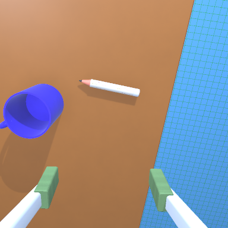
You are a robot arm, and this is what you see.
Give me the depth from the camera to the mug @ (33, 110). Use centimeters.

approx. 42.8 centimeters

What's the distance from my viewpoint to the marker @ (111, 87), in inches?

approx. 15.9 inches

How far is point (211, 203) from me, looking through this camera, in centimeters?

approx. 139.0 centimeters

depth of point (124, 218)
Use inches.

approx. 20.1 inches

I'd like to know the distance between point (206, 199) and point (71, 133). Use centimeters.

approx. 126.8 centimeters

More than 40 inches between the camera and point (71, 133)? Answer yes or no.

no

